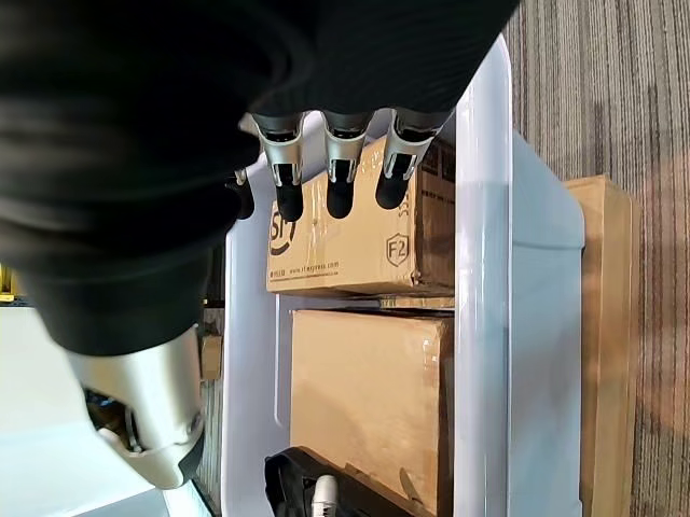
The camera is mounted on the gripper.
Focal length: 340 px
Prompt: Which of the spot at pixel column 344, row 428 or the spot at pixel column 492, row 262 is the shorter distance from the camera? Use a full sentence.
Response: Of the spot at pixel column 344, row 428 and the spot at pixel column 492, row 262, nearest the camera position is the spot at pixel column 492, row 262.

Prompt: Between the spot at pixel column 645, row 292 and the spot at pixel column 457, row 358, which is at greater depth? Use a full sentence.
Response: Between the spot at pixel column 645, row 292 and the spot at pixel column 457, row 358, the object deeper in the scene is the spot at pixel column 645, row 292.

Prompt: Could you estimate how far the spot at pixel column 175, row 435 is from the camera? Use a full sentence.
Response: The range from the camera to the spot at pixel column 175, row 435 is 9.1 cm.

Prompt: the depth at the spot at pixel column 609, row 340? Use a full sentence.
Response: Measured from the camera, the spot at pixel column 609, row 340 is 33.5 cm away.

